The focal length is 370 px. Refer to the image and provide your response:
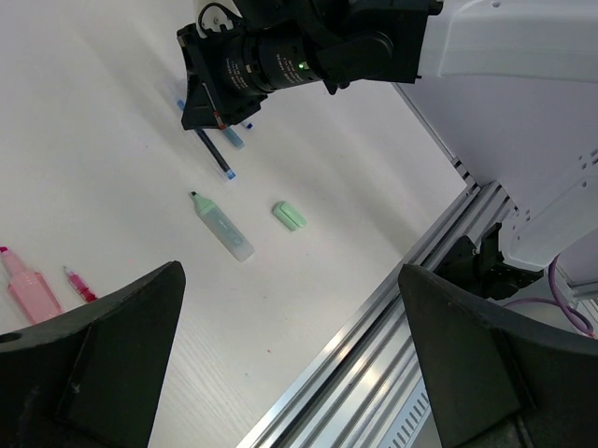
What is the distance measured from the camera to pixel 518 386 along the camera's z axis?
2.98 inches

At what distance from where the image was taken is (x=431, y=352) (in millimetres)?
121

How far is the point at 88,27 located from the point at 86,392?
0.51 m

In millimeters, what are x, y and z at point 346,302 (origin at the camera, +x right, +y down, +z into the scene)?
(62, 103, 495)

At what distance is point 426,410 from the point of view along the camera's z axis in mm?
499

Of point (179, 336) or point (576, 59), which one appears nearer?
point (576, 59)

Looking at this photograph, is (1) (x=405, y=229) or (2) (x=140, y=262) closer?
(2) (x=140, y=262)

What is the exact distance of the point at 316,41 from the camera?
279mm

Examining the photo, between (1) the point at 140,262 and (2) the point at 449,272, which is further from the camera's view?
(2) the point at 449,272

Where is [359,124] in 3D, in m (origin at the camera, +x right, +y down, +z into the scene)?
(0.102, -0.179, 0.633)

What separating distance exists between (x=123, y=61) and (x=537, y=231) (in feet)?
1.78

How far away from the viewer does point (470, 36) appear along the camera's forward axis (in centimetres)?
24.9

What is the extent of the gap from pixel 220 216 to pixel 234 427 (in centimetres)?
23.2

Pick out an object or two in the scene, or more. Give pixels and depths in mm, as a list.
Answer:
- loose light green pen cap (289,217): 479 mm
- pink pen (29,289): 325 mm
- small red pen (79,285): 350 mm

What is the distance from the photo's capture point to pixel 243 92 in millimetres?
358

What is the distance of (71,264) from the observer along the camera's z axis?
14.02 inches

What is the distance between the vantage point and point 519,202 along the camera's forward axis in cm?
77.7

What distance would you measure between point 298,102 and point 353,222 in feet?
0.70
